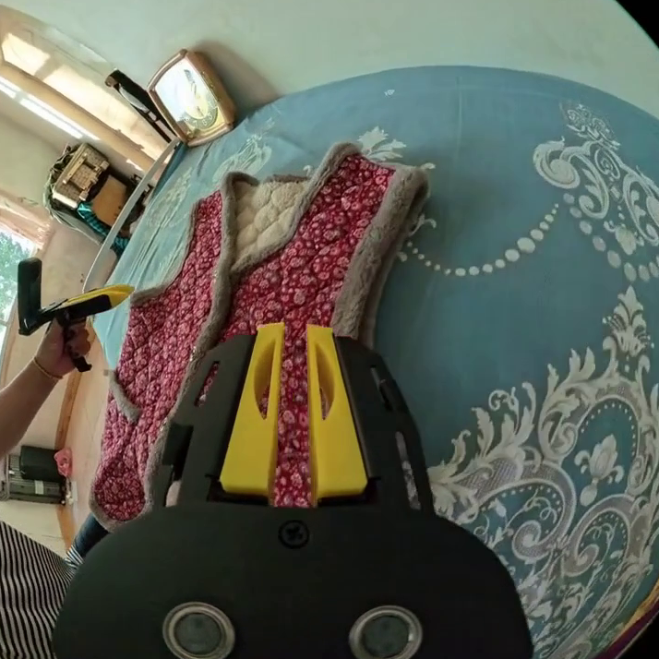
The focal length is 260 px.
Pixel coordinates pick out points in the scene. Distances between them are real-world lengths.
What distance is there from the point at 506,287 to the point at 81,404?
4120 millimetres

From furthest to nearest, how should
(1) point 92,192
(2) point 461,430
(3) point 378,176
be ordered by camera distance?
1. (1) point 92,192
2. (3) point 378,176
3. (2) point 461,430

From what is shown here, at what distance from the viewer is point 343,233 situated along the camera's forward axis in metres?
0.34

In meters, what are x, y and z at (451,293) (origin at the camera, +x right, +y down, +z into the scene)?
(0.147, -0.043, 0.292)

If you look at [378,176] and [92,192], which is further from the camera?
[92,192]

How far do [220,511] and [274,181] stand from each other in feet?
1.76

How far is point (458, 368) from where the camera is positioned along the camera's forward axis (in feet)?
0.86

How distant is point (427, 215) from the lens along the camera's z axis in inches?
13.34

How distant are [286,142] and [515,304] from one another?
647 millimetres

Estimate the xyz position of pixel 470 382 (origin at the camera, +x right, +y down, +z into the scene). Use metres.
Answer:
(0.151, 0.055, 0.253)

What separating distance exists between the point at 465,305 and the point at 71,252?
3.84m

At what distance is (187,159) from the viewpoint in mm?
961

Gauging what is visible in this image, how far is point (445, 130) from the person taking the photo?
0.37m

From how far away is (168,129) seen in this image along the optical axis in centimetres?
105.3

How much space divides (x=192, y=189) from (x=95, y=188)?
2.11 m

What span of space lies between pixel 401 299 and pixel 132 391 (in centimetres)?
58.0

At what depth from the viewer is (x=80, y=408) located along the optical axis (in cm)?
229.3

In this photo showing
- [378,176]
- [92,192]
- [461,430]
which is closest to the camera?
[461,430]

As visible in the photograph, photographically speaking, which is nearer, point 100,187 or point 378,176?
point 378,176

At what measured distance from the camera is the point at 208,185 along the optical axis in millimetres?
725

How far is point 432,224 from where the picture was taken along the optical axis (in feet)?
1.09

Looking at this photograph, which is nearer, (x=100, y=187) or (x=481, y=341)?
(x=481, y=341)

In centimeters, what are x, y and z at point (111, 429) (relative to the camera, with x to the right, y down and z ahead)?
(-54.1, 25.4, 46.9)
